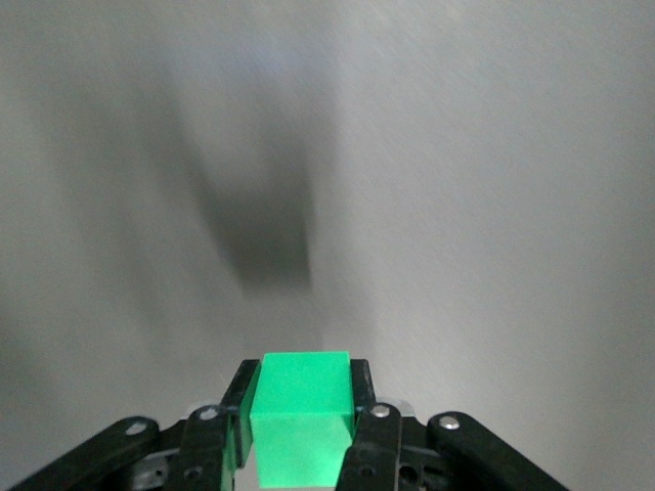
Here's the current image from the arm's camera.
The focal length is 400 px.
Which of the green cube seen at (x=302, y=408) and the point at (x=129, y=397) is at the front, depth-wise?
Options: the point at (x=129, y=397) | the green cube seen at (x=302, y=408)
the green cube seen at (x=302, y=408)
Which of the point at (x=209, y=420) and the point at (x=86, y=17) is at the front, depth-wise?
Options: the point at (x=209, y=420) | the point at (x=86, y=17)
the point at (x=209, y=420)
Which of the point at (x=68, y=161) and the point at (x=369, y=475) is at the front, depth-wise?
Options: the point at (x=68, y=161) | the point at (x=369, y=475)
the point at (x=369, y=475)
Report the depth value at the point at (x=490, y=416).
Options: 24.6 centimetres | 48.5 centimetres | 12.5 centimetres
24.6 centimetres
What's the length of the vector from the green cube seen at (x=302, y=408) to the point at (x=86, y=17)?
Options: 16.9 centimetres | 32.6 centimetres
16.9 centimetres
